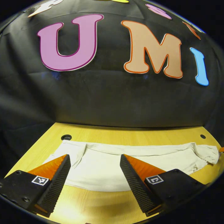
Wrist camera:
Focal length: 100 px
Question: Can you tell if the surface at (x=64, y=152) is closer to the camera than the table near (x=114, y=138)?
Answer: yes

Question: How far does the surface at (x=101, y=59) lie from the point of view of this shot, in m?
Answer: Maybe 0.329m.

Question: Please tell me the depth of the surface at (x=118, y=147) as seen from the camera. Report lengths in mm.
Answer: The surface at (x=118, y=147) sits about 370mm away.

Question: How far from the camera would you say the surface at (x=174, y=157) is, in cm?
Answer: About 31.4cm from the camera.

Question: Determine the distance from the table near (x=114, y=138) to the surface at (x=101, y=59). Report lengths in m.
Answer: Looks like 0.382m.

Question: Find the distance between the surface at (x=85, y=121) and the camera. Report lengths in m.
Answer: Roughly 0.490m.

